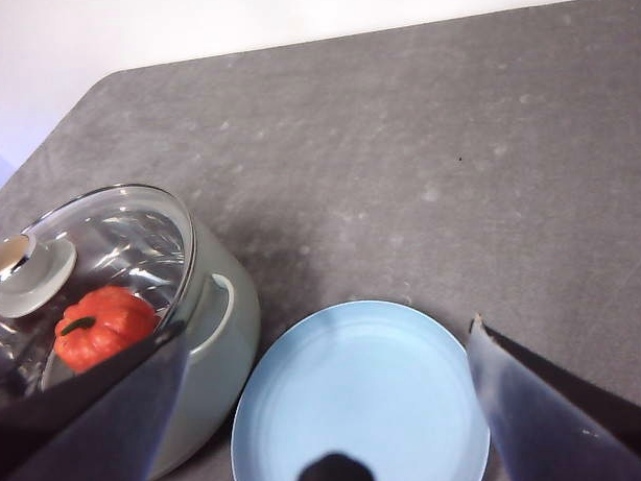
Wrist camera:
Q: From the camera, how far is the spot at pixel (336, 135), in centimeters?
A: 60.4 cm, roughly.
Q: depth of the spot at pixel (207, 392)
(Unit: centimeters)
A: I'd estimate 35.8 cm.
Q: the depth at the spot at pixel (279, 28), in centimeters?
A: I'd say 79.0 cm.
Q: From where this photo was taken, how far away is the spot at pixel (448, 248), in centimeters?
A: Roughly 44.1 cm from the viewpoint.
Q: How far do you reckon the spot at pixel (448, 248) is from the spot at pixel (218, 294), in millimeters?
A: Looks like 216 mm.
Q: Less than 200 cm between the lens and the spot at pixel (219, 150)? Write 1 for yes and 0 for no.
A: 1
